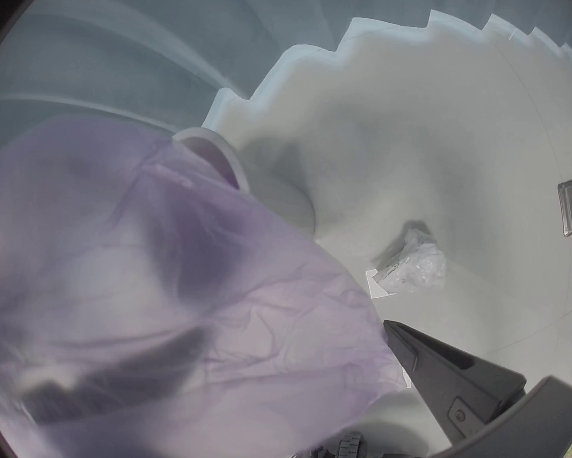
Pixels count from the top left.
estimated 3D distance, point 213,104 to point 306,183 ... 14.7 inches
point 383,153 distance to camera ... 11.8 inches
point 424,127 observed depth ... 10.2 inches
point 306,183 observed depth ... 14.6 inches
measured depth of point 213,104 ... 17.6 inches
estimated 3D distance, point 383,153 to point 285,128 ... 8.7 inches
